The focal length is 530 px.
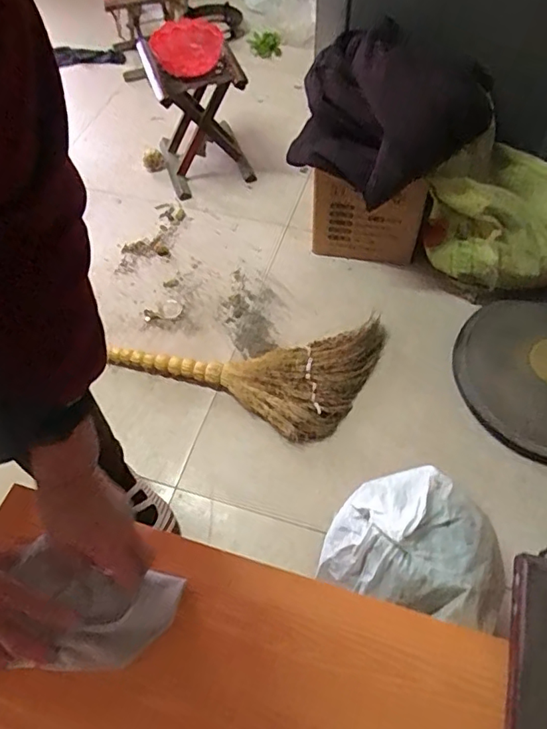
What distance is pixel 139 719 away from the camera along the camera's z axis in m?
0.52

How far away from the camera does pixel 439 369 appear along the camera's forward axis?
1.29 m

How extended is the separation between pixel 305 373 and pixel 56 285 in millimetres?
862

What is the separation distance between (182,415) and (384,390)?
48.5cm

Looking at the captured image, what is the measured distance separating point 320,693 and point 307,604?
0.08m

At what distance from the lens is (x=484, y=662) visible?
0.54 m

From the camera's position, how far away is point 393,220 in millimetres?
1373

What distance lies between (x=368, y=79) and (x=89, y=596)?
1166 millimetres

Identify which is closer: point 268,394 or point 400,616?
point 400,616

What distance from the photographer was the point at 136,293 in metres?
1.45

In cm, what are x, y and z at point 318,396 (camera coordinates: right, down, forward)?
(10.3, 7.2, 120.9)

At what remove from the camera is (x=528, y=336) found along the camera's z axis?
4.146 ft

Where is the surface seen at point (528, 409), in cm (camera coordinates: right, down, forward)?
(56.9, 10.0, 118.6)

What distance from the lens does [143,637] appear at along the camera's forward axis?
1.757 ft

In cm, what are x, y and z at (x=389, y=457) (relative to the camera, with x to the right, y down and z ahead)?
(25.9, 20.7, 118.9)

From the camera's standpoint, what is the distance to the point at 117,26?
1.93m

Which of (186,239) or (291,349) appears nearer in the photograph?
(291,349)

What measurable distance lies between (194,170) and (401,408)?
105.8 centimetres

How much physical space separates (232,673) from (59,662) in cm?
17.3

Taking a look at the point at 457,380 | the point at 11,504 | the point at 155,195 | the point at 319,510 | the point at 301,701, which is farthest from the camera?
the point at 155,195

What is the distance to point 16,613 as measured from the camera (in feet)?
1.65

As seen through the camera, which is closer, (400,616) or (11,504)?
(400,616)

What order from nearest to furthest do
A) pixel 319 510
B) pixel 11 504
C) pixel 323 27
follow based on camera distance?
pixel 11 504
pixel 319 510
pixel 323 27
